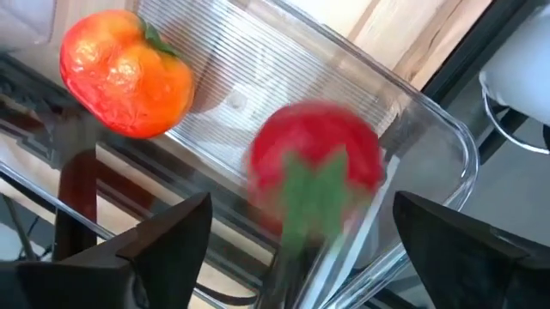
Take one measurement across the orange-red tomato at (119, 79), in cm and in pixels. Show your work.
True size ~ 6.1 cm
Edges: (89, 110), (160, 39)
Size in pixels = sqrt((160 - 89)**2 + (110 - 39)**2) = 100 px
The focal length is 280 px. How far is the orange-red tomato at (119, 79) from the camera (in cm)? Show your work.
Distance = focal length * true size / size in pixels = 280 * 6.1 / 100 = 17.1 cm
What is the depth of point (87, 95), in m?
0.163
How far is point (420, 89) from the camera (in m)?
0.187
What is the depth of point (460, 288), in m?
0.074
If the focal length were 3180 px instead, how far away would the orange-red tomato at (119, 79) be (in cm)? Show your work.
Distance = focal length * true size / size in pixels = 3180 * 6.1 / 100 = 194.0 cm
